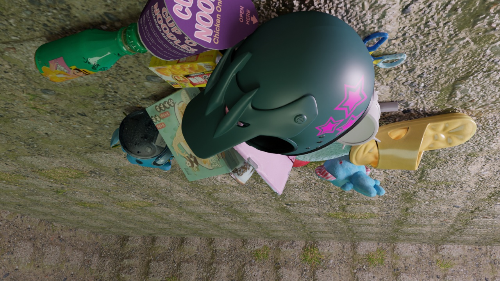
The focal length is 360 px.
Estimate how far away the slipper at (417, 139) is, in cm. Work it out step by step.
Edges: (349, 155), (474, 133)
True span across the view ≈ 26.8 cm
Span in pixels = √((474 - 349)² + (155 - 133)²) = 127 px
Depth = focal length · true span / span in pixels = 360 · 26.8 / 127 = 76.0 cm
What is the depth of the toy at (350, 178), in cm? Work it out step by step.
Edges: (324, 161), (385, 192)
True span across the view ≈ 18.2 cm
Span in pixels = √((385 - 324)² + (192 - 161)²) = 68 px
Depth = focal length · true span / span in pixels = 360 · 18.2 / 68 = 96.4 cm
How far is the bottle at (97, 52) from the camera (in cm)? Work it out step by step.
Edges: (35, 65), (140, 39)
True span across the view ≈ 17.4 cm
Span in pixels = √((140 - 35)² + (65 - 39)²) = 108 px
Depth = focal length · true span / span in pixels = 360 · 17.4 / 108 = 58.0 cm
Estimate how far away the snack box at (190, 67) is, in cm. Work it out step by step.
Edges: (148, 67), (219, 60)
True span across the view ≈ 12.4 cm
Span in pixels = √((219 - 148)² + (67 - 60)²) = 71 px
Depth = focal length · true span / span in pixels = 360 · 12.4 / 71 = 62.9 cm
